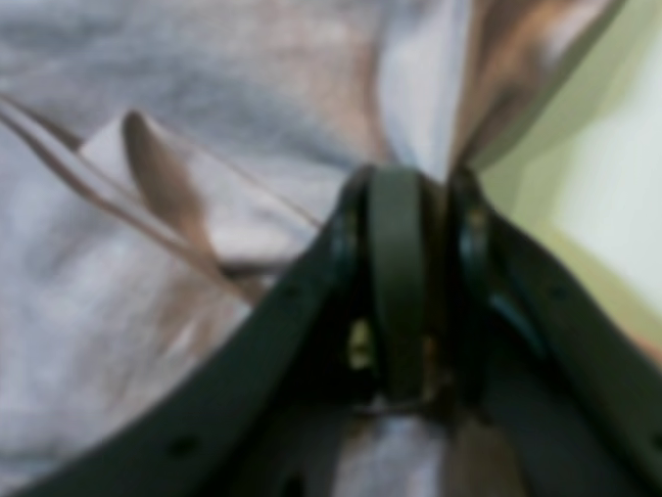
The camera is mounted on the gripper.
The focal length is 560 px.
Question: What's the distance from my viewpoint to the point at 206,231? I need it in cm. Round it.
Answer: 12 centimeters

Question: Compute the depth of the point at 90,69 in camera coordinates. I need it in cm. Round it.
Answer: 13 centimeters

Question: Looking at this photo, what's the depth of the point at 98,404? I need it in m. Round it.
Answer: 0.12 meters

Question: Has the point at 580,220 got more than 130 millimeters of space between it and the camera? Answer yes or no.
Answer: No

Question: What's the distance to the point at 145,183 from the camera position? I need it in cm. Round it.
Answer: 12 centimeters

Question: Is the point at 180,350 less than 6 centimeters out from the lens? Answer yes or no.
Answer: No

